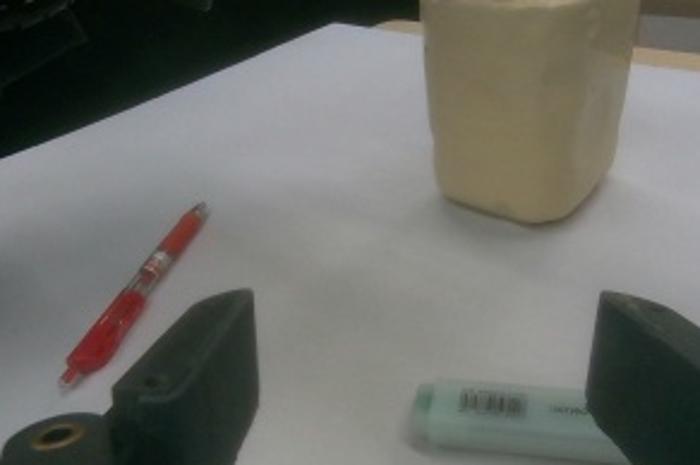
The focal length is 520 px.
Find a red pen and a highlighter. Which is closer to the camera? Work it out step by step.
Red pen: pixel (92, 353), depth ≈ 24.5 cm
Highlighter: pixel (526, 420), depth ≈ 17.5 cm
Depths: 17.5 < 24.5
Closer to the camera: highlighter
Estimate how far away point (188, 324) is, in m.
0.085
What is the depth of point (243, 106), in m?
0.475
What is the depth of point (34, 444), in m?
0.063
